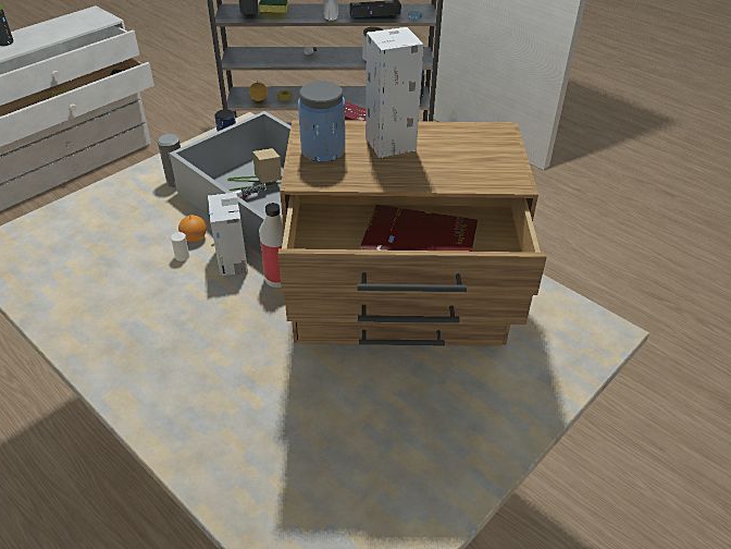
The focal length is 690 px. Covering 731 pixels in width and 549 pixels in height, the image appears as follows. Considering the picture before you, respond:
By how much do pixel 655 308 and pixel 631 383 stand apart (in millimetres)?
385

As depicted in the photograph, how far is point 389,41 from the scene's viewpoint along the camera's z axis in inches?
44.42

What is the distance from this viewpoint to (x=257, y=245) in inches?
63.45

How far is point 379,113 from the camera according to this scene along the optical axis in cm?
118.7

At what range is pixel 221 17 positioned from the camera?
2.574 meters

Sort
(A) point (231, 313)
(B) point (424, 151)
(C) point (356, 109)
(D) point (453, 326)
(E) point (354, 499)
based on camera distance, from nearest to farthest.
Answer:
(E) point (354, 499), (B) point (424, 151), (D) point (453, 326), (A) point (231, 313), (C) point (356, 109)

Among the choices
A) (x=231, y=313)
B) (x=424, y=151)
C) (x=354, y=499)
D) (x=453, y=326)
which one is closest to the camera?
(x=354, y=499)

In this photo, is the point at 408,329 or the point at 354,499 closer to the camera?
the point at 354,499

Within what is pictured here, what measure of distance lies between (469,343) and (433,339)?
0.244 feet

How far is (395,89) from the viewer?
1.162 metres

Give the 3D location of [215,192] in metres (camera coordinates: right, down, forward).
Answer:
(-0.352, -0.193, 1.634)

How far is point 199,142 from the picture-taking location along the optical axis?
1757 millimetres

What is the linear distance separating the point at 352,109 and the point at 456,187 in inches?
23.19

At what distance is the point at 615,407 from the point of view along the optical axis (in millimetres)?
2140

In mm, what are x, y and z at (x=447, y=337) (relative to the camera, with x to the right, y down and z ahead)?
(165, 125, 1388)

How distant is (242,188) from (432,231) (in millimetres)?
706

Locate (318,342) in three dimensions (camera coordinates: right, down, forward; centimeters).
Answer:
(-9.6, 13.7, 140.3)

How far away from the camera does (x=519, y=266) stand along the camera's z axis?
1075 millimetres

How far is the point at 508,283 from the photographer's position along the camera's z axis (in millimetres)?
1100

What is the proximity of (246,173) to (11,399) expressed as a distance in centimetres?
105.3

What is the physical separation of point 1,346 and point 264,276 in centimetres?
126.6

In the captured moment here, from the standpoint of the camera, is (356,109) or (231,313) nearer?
(231,313)

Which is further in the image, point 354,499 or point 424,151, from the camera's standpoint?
point 424,151
